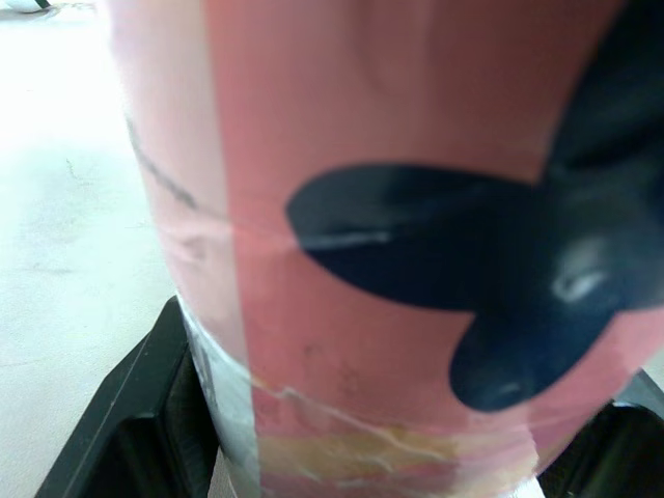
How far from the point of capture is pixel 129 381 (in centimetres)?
6.1

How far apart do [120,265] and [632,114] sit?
12.8 centimetres

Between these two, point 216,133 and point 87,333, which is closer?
point 216,133

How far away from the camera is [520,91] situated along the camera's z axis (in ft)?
0.142

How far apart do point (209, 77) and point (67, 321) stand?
0.305ft

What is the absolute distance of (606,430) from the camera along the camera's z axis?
0.201ft

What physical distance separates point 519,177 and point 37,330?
119 millimetres

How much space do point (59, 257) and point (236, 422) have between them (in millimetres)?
96

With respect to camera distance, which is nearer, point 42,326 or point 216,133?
point 216,133

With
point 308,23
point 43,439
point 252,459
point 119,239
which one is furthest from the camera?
point 119,239

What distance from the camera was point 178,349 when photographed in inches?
2.55

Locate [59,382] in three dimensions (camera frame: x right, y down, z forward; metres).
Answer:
(-0.066, 0.032, 0.097)

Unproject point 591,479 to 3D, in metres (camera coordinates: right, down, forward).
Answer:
(0.041, 0.037, 0.063)

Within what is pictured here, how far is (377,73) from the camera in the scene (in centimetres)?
4.3

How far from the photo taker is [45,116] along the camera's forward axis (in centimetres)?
17.6

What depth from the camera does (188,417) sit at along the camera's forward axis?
6.3cm

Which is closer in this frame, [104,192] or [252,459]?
[252,459]

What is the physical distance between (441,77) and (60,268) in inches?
4.89

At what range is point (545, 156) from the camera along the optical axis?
4.6 cm

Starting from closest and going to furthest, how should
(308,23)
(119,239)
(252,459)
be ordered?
(308,23), (252,459), (119,239)

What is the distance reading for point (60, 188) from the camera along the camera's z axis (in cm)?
14.7

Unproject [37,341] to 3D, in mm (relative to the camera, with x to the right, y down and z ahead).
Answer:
(-76, 24, 104)
